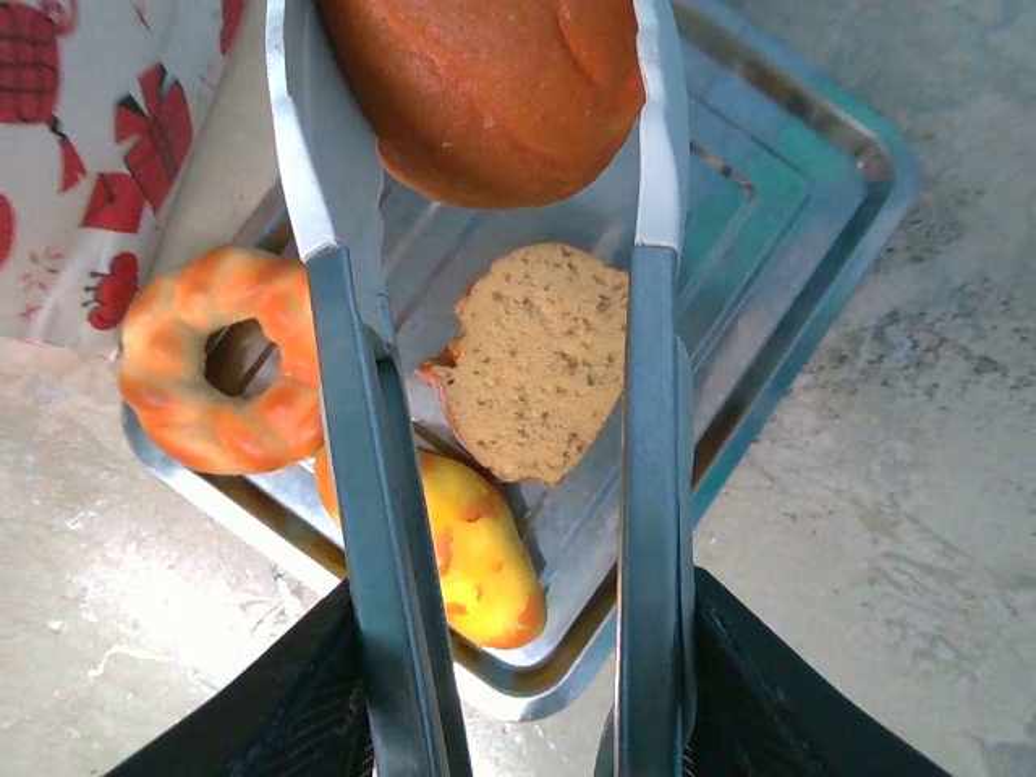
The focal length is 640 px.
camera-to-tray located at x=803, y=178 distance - 32.4 centimetres.
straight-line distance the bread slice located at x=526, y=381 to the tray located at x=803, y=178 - 18.0 centimetres.
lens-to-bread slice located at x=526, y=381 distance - 28.8 centimetres.
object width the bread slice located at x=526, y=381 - 8.3 centimetres.
